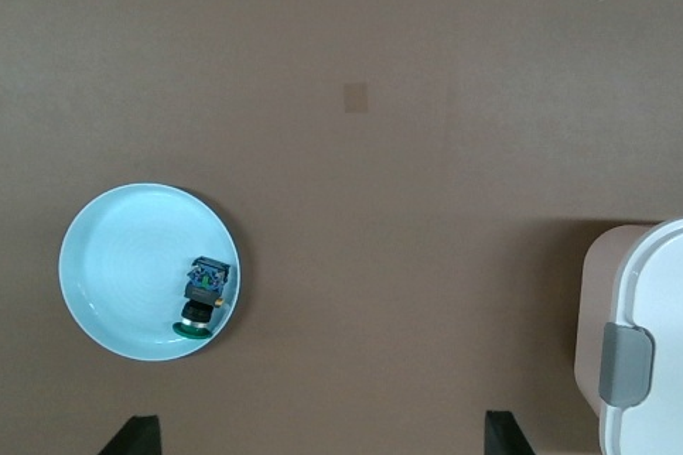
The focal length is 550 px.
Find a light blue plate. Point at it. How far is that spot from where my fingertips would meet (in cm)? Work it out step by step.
Where the fingertips would meet: pixel (326, 422), depth ≈ 16.4 cm
Light blue plate: pixel (132, 245), depth ≈ 57.1 cm
Ahead = object depth − fingertip depth = 57.1 − 16.4 = 40.7 cm
Right of the fingertips ≈ -22.8 cm
Down from the fingertips ≈ -3.1 cm
Total distance = √(ahead² + right² + down²) = √(40.7² + (-22.8)² + (-3.1)²) = 46.8 cm
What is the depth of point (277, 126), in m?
0.561
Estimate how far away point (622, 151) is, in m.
0.563
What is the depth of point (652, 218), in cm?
57.0
